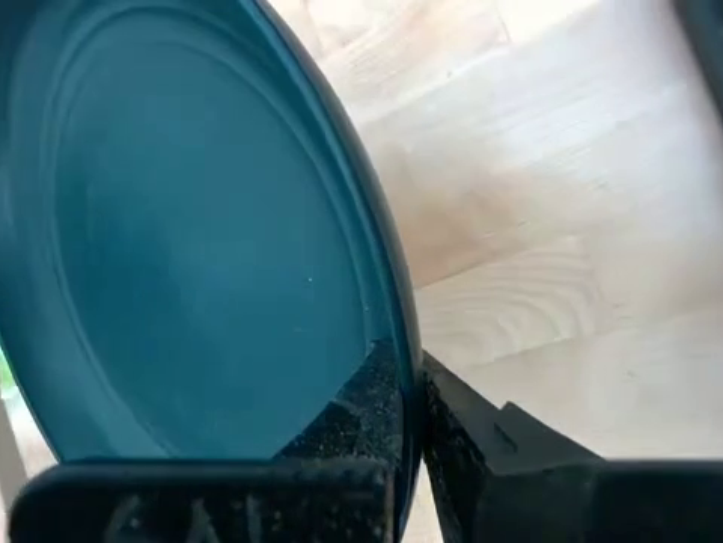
Estimate depth: the point at <223, 110>. -> 129 millimetres
i need the depth for the point at <372, 156> -> 264 millimetres
Check whether the point at <213, 169> lies at a greater depth than the point at <637, 326>. Yes or no? -> No
Depth to the point at <543, 281>, please. -> 233 millimetres
I'd like the distance from the camera to the point at <639, 242>. -> 216 millimetres
